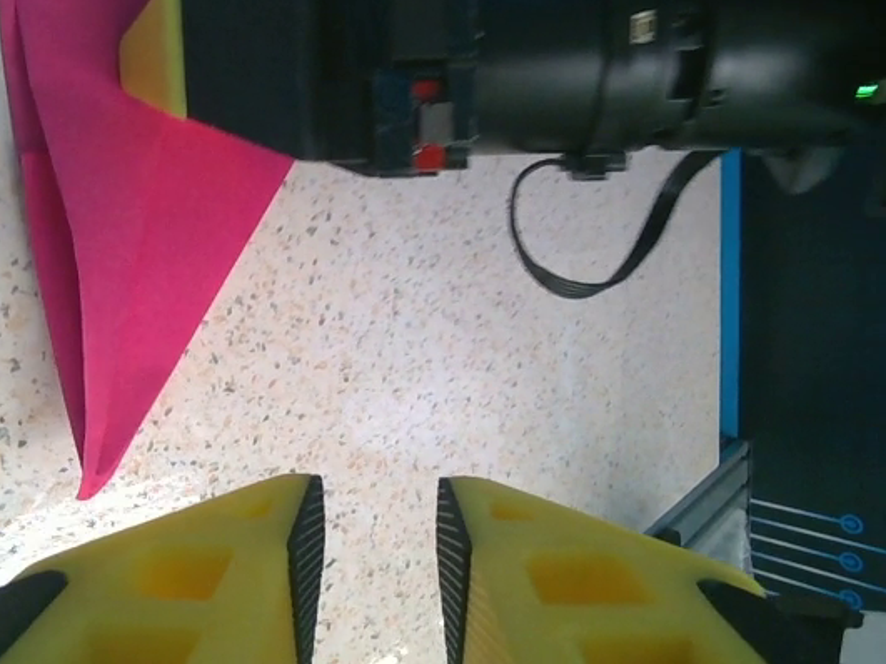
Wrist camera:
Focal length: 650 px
Q1. Identify whether the paper plane near 140,236 is left or right of the gripper in the image.
A1. left

Q2. What's the along-axis gap between the gripper tips and the paper plane near 140,236 in inches? Just the number.
A2. 4.2

